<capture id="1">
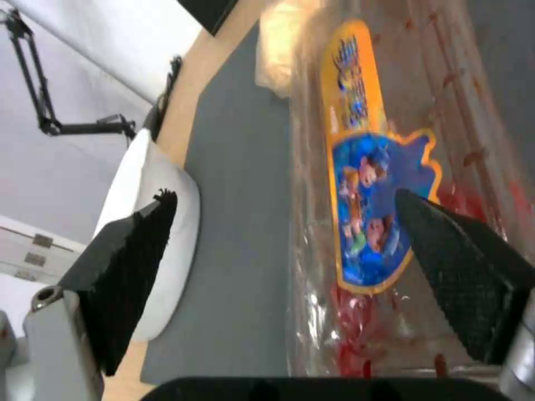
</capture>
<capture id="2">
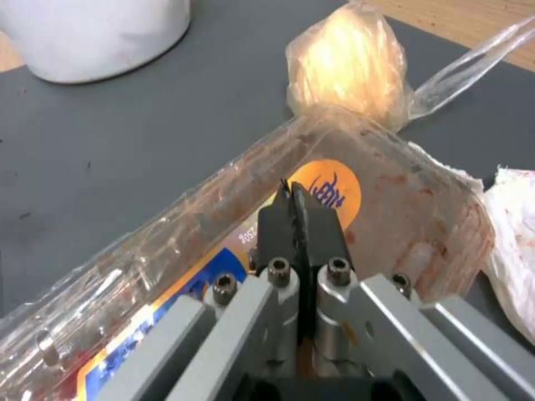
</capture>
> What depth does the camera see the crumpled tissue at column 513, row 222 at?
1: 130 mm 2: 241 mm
1
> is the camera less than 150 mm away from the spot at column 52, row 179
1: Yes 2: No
2
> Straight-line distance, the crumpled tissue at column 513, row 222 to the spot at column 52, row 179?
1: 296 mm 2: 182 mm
1
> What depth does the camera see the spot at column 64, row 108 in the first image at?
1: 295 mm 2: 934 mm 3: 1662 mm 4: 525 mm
2
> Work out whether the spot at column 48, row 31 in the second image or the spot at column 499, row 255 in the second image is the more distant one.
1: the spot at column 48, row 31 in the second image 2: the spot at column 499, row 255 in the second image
1
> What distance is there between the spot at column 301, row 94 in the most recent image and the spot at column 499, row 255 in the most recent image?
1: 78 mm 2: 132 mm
2
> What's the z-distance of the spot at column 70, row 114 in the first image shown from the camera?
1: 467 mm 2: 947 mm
2
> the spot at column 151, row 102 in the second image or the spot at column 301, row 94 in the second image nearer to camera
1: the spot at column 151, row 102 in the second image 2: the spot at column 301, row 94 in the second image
2
